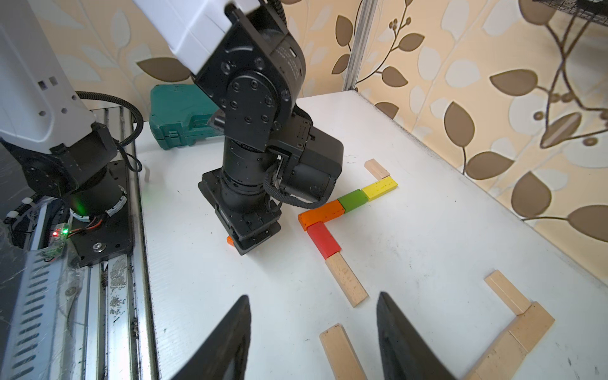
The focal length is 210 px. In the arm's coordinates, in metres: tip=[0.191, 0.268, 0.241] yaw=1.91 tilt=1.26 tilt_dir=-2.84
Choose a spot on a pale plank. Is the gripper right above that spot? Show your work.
Pale plank: pixel (341, 352)
Spot straight below the gripper: (283, 376)
Offset right in the picture ~ 0.069 m
Offset up in the picture ~ 0.022 m
Picture right, in the arm's axes = (cos(yaw), sin(yaw)) = (cos(1.91), sin(1.91)) = (-0.333, 0.943)
Picture up, in the arm's axes = (-sin(yaw), cos(yaw)) = (-0.943, -0.333)
Move = offset right * picture right + offset up * picture up = 0.069 * (-0.333, 0.943) + 0.022 * (-0.943, -0.333) = (-0.044, 0.058) m
Target = tip + move = (0.191, 0.268) + (-0.044, 0.058) = (0.147, 0.326) m
Distance to move = sqrt((-0.044)**2 + 0.058**2) = 0.073 m
Lined up (within 0.02 m)? 0.073 >= 0.02, so no
